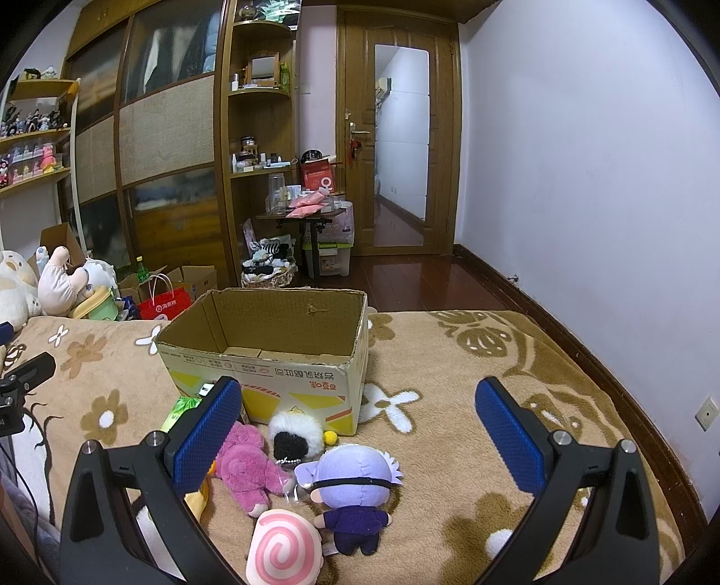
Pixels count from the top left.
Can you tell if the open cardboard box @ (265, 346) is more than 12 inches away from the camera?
Yes.

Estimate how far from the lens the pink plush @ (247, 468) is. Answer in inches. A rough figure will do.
8 inches.

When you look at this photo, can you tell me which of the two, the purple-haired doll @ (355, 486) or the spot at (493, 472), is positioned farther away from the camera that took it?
The spot at (493, 472).

